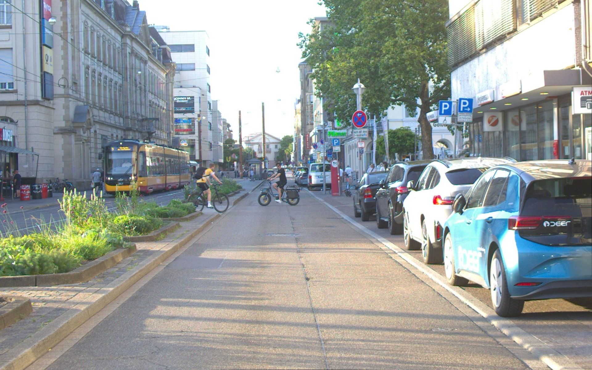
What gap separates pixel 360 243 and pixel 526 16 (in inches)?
427

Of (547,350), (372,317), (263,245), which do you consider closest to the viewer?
(547,350)

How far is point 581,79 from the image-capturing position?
75.3 ft

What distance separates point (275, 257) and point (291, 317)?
24.4 ft

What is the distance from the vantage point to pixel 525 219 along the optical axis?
10.3m

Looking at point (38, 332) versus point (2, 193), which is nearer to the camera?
point (38, 332)

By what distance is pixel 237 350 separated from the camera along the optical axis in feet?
29.3

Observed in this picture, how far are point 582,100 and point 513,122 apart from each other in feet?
34.0

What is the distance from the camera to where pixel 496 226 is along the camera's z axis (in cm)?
1104

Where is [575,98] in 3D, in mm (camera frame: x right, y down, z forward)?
(7011, -2042, 26285)

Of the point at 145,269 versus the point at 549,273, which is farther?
the point at 145,269

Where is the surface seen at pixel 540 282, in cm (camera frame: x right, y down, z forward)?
(234, 95, 1000)

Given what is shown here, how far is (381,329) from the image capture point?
10231mm

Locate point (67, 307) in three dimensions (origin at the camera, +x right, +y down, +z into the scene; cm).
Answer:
(-235, 130, 1094)

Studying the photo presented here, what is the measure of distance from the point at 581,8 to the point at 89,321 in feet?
54.7

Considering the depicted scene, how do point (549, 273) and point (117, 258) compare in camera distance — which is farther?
point (117, 258)

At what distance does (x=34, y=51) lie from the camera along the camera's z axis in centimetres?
7902

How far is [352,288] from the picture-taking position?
13512 millimetres

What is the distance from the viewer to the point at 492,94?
112ft

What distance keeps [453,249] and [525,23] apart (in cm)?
1690

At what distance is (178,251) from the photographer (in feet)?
61.2

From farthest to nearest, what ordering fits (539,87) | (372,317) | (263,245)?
1. (539,87)
2. (263,245)
3. (372,317)

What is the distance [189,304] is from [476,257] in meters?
3.30
